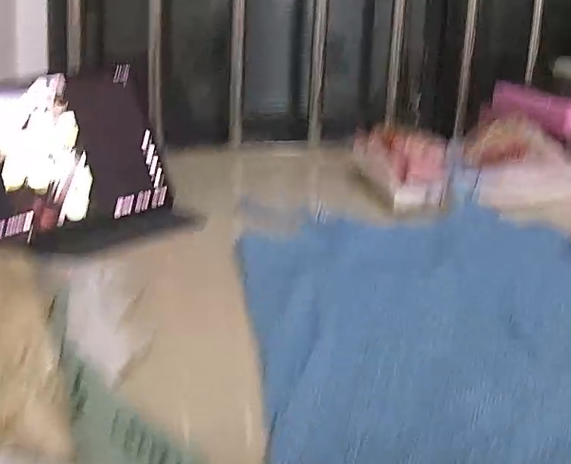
The distance between the lens and the lit tablet at [39, 162] is 54.8 cm.
The depth at pixel [14, 56] is 84.9 cm.
In this image, the depth of pixel [25, 205] is roughly 52.9 cm.
The direct distance between the lit tablet at [39, 162] and pixel [550, 152] works out to 60.9 cm.
The depth of pixel [550, 152] is 67.6 cm.
